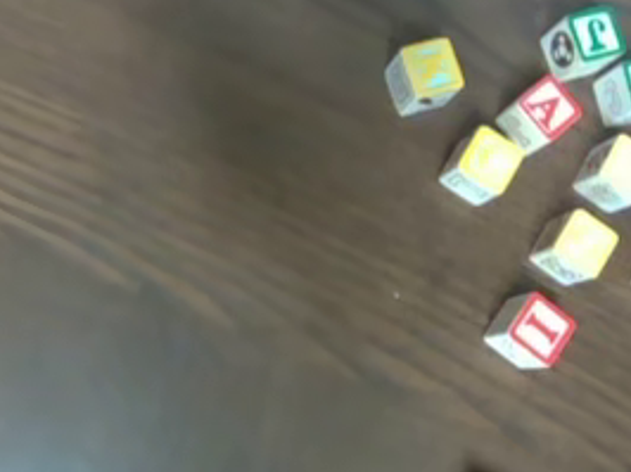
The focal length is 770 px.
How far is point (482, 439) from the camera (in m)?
0.435
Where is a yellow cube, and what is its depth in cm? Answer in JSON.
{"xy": [577, 240], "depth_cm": 42.5}
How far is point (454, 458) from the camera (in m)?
0.432
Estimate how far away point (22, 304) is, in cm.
41.2
